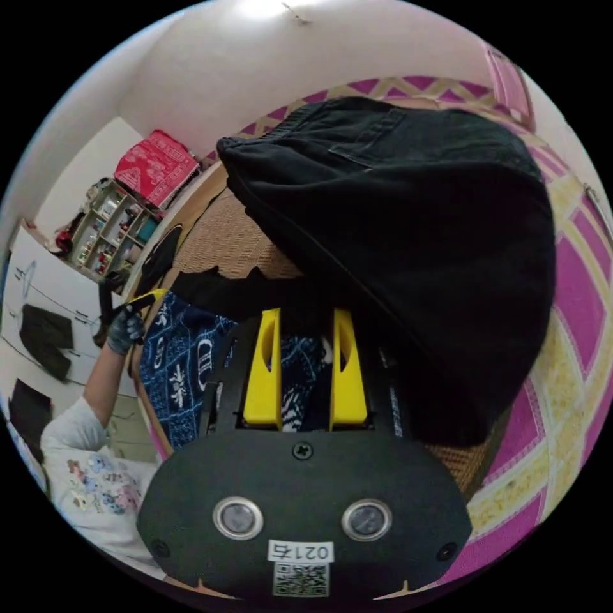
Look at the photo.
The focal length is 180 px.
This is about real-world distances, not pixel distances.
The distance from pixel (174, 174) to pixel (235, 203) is 2489 mm.
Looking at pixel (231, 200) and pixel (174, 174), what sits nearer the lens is pixel (231, 200).
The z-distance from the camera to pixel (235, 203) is 460 mm.
